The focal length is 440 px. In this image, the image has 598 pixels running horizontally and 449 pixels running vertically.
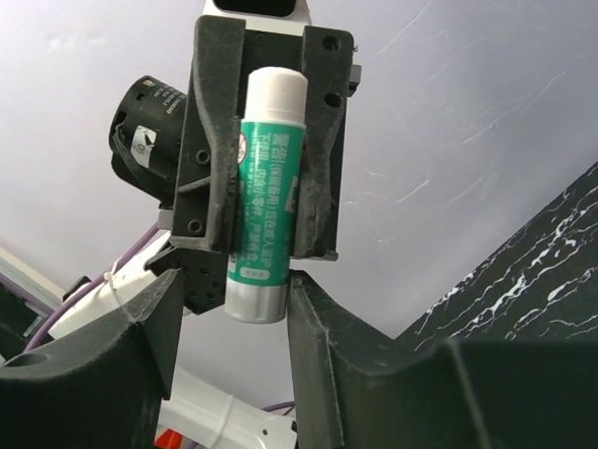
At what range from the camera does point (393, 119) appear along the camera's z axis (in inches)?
26.75

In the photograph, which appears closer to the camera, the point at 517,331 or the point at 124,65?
the point at 517,331

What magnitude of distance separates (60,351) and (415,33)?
2.197 ft

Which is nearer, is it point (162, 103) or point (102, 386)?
point (102, 386)

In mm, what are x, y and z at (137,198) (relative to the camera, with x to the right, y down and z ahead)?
(-270, -44, 716)

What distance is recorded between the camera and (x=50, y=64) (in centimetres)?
64.3

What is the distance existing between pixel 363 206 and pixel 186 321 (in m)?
0.38

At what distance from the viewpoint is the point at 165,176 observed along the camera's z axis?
279 millimetres

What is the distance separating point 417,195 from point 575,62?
280 mm

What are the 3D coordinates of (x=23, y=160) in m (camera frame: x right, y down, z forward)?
(-0.458, -0.107, 0.690)

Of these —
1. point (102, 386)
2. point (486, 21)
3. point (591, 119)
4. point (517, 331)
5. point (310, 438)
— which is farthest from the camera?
point (591, 119)

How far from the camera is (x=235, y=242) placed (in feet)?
0.41

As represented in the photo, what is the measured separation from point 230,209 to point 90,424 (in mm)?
73

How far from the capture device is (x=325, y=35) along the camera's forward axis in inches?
7.58

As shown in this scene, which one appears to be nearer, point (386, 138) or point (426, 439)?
point (426, 439)

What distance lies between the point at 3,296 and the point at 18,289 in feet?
0.29

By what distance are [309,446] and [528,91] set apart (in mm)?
710

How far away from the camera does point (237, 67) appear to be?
0.582 ft

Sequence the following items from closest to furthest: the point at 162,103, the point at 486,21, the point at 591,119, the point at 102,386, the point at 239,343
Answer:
1. the point at 102,386
2. the point at 162,103
3. the point at 486,21
4. the point at 591,119
5. the point at 239,343

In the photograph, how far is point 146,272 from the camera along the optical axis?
1.085ft

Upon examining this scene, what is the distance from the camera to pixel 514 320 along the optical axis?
0.58 m

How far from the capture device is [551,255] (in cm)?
60.4

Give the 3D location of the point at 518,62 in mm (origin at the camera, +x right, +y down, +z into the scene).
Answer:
(310, -230, 657)
